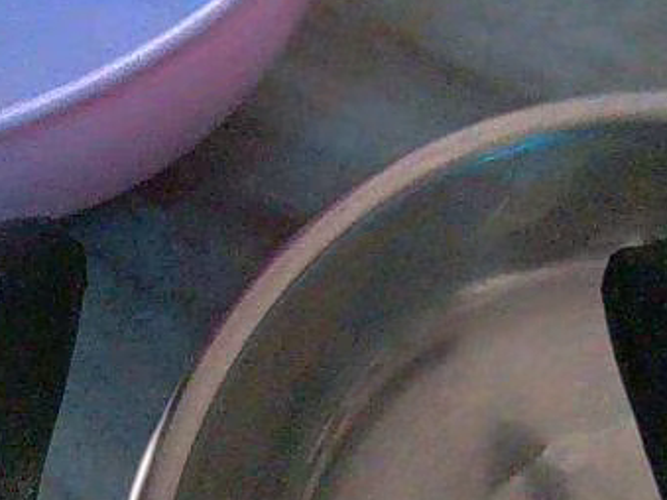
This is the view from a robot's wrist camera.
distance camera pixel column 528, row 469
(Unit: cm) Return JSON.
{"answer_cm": 12.3}
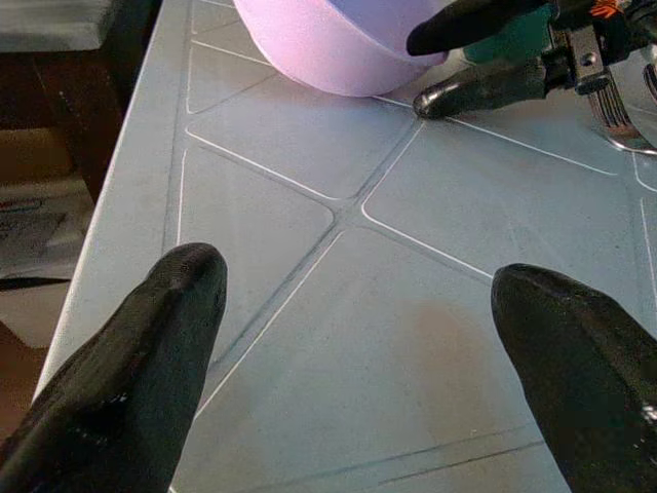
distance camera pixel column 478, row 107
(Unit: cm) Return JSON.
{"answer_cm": 21.2}
